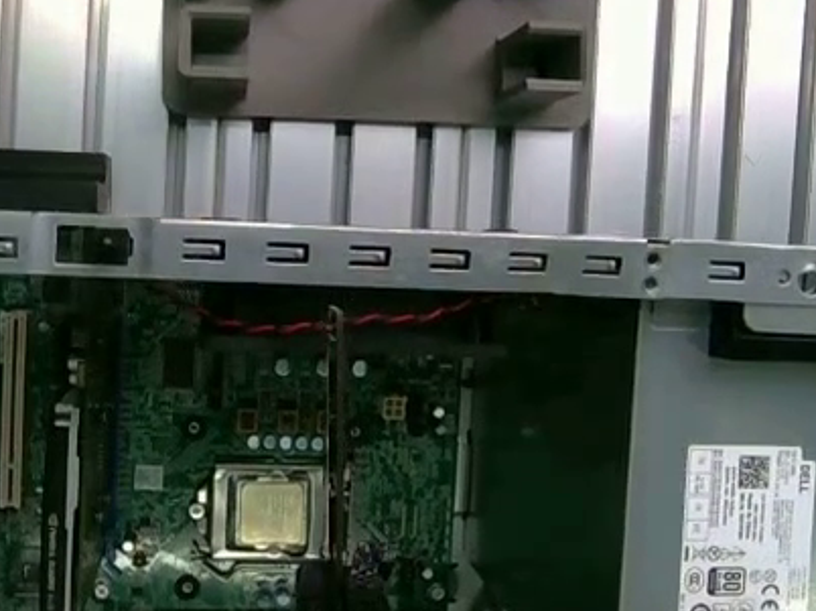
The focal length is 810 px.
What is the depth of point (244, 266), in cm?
21.2
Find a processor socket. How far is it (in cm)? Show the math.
Location: (270, 510)
Edge pixels: (267, 467), (267, 559)
Span in the image = 559 - 467 = 92 px
Physical span ≈ 4.3 cm
Depth = focal length × physical span / span in the image = 810 × 4.3 / 92 = 37.9 cm
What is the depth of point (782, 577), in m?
0.246
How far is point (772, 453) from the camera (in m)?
0.244
